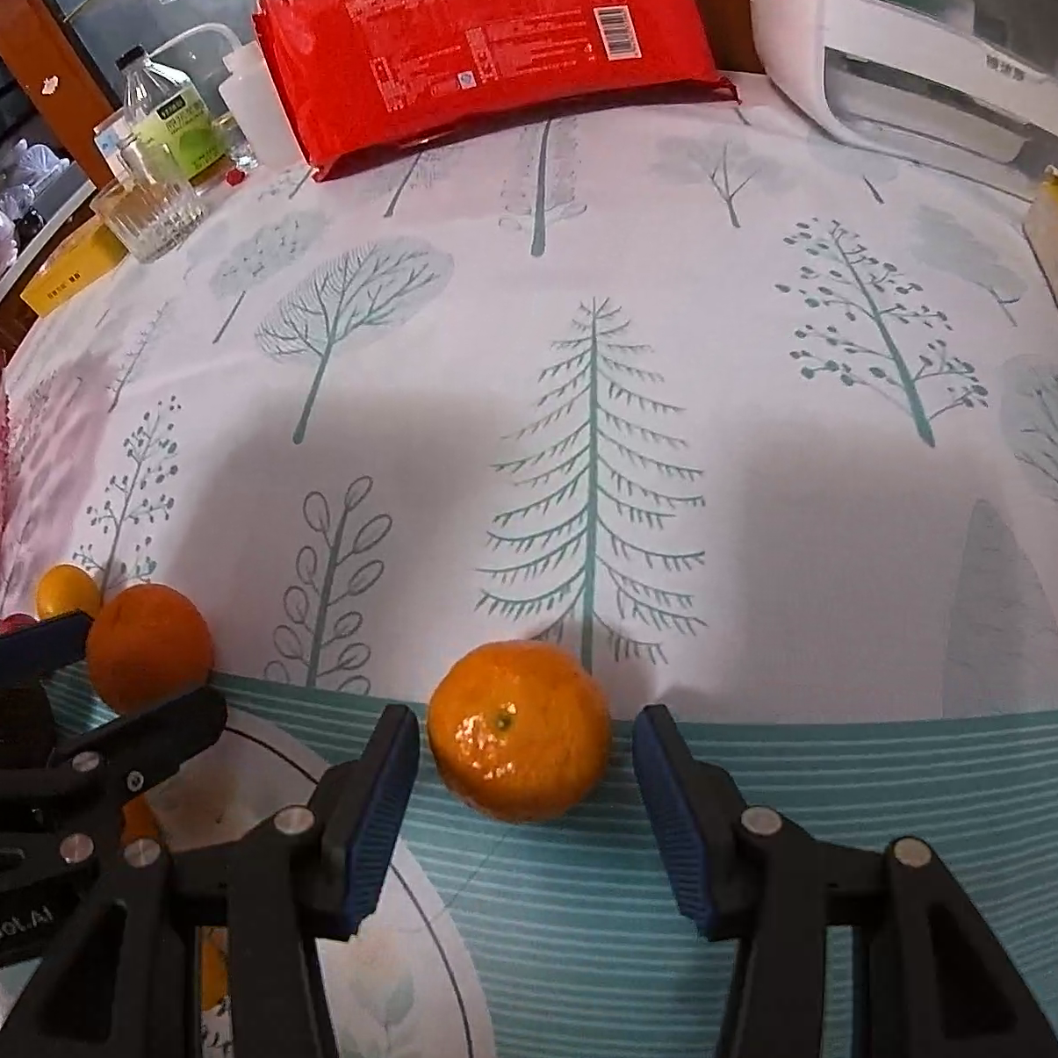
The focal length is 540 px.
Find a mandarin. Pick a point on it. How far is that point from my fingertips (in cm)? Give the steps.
Where the fingertips would meet: pixel (530, 725), depth ≈ 12.9 cm
Mandarin: pixel (518, 730), depth ≈ 9.9 cm
Forward = object depth - fingertip depth = 9.9 - 12.9 = -3.0 cm
Right of the fingertips ≈ -0.2 cm
Down from the fingertips ≈ -0.8 cm
Distance = √(forward² + right² + down²) = √((-3.0)² + (-0.2)² + (-0.8)²) = 3.1 cm
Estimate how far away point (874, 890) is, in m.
0.057
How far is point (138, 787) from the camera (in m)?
0.093
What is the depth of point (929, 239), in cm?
17.1
